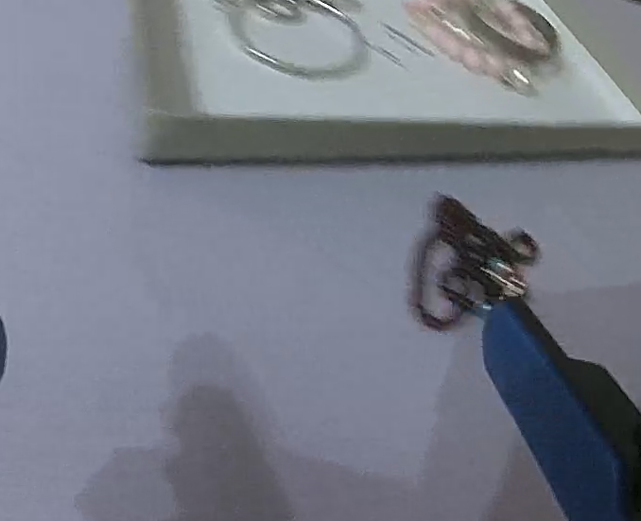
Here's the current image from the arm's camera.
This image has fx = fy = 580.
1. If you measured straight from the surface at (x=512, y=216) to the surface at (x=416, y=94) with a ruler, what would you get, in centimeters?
8.1 centimeters.
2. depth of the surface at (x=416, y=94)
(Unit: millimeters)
281 millimeters.
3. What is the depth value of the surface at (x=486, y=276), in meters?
0.217 meters.
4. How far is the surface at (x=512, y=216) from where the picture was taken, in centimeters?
24.8 centimeters.
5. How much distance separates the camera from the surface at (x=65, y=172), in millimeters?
196 millimeters.
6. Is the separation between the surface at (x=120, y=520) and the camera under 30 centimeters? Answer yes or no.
Yes.
